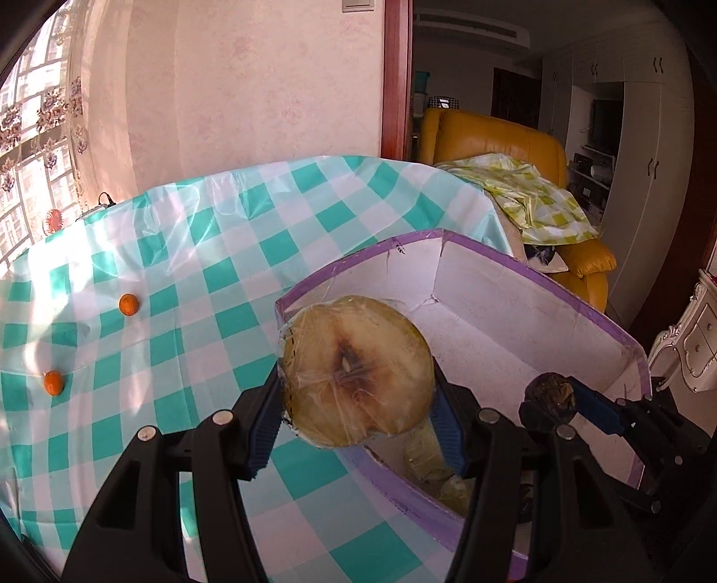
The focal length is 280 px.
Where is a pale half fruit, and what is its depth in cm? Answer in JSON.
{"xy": [357, 365], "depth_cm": 10.0}
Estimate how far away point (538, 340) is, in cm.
28.3
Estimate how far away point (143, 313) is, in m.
0.362
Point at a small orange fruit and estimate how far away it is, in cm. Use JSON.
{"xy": [128, 302], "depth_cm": 34.0}
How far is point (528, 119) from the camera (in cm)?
293.9
